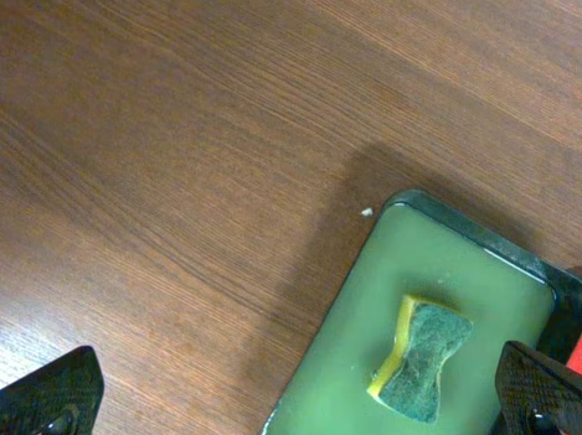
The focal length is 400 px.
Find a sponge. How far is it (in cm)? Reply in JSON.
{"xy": [432, 330], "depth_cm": 33.1}
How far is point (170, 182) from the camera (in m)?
0.357
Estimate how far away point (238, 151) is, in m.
0.361
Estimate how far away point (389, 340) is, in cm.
34.9
